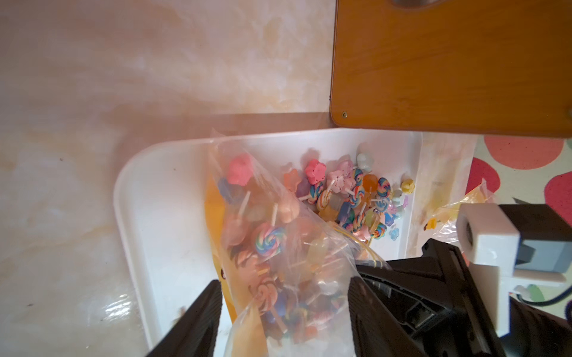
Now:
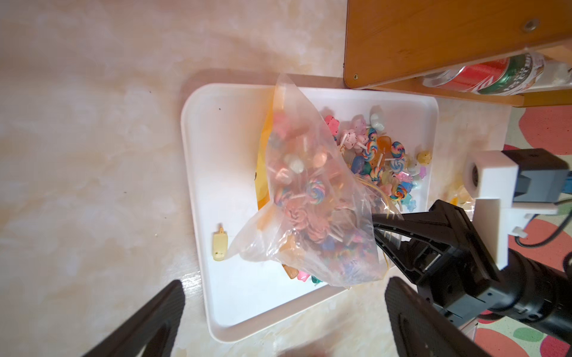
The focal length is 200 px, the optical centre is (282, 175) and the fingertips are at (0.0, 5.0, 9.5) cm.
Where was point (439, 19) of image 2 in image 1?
[453, 72]
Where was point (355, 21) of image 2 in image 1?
[344, 49]
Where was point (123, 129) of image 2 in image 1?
[16, 219]
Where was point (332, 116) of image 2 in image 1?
[317, 160]
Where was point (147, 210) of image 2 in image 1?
[70, 318]
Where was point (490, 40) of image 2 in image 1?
[520, 115]
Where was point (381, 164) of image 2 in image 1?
[365, 208]
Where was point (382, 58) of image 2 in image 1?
[377, 101]
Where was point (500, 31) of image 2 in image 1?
[533, 107]
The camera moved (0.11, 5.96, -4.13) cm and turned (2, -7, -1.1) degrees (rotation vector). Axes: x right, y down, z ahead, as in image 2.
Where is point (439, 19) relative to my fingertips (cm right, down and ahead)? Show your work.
In image 1: (453, 72)
Lens distortion: small
Without the rotation = (453, 72) rotated by (-2, 7, 1.1) degrees = (499, 72)
Disparity in x = 499 - 439 = 60 px
Pixels from centre = 499 - 282 = 217 px
Depth = (focal length · move right - pixels from centre · move ahead) / disparity = (200 · 0.11 - 217 · (-4.13)) / 60 = (22 - (-896.21)) / 60 = 918.21 / 60 = 15.3 cm
Right of the camera ≈ 12.1 cm
Down from the camera ≈ -11.2 cm
From the fingertips = (right, down, depth) - fingertips = (12.1, -11.2, 15.3) - (0.0, 5.0, 9.5) = (12.1, -16.2, 5.8) cm
Is that point where the fingertips would close? no
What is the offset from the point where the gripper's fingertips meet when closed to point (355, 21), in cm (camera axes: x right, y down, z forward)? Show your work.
In image 1: (344, 49)
Lens distortion: small, but non-square pixels can throw off triangulation
Depth ≈ 22.7 cm
Right of the camera ≈ 8.4 cm
Down from the camera ≈ -16.3 cm
From the fingertips = (right, down, depth) - fingertips = (8.4, -16.3, 22.7) - (0.0, 5.0, 9.5) = (8.4, -21.3, 13.2) cm
Is that point where the fingertips would close? no
